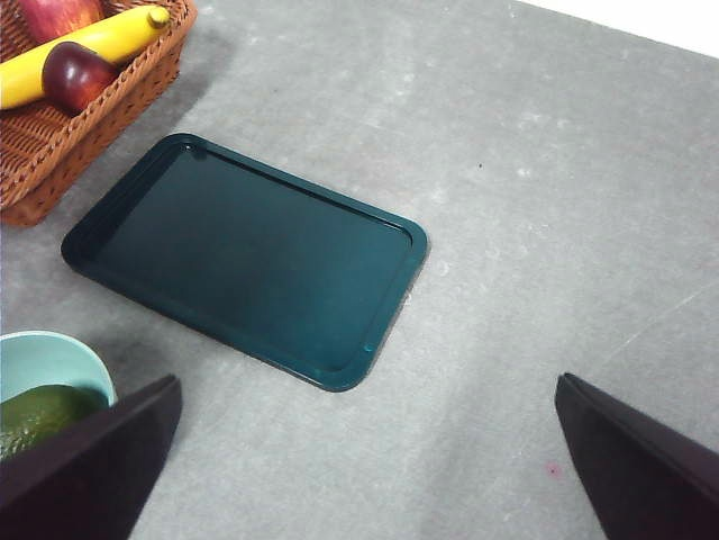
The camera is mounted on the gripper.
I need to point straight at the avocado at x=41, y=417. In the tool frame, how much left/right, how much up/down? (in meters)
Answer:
0.19 to the left / 0.12 down
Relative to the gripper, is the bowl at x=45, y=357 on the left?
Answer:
Yes
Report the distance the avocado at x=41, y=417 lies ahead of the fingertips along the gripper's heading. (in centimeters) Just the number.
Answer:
14
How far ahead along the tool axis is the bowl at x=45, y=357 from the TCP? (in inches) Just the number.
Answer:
7
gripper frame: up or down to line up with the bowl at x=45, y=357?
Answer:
down
